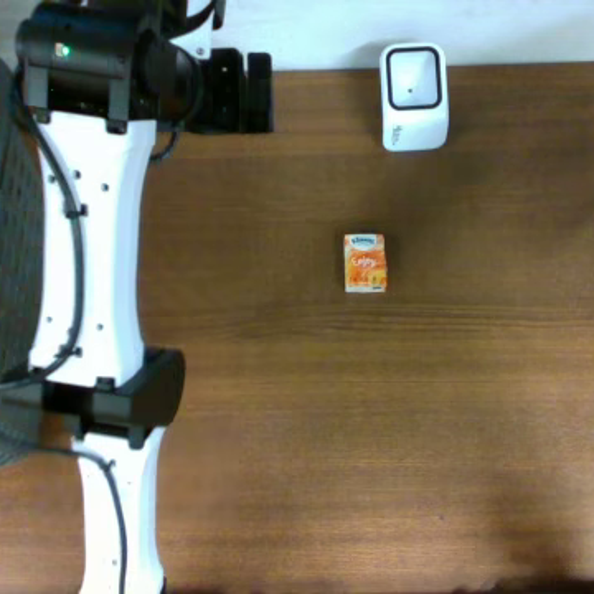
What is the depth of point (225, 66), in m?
0.63
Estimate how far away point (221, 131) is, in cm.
63.9
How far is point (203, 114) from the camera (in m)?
0.63
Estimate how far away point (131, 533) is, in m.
0.63
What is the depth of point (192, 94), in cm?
58.7
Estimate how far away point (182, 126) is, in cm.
63.8
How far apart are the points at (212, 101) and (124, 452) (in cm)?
29.5
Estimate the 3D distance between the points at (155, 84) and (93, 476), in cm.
32.0
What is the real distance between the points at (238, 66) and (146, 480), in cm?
35.4
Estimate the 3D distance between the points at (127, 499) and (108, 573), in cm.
8.2
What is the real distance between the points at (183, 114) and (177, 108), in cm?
1.8
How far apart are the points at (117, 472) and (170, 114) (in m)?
0.29
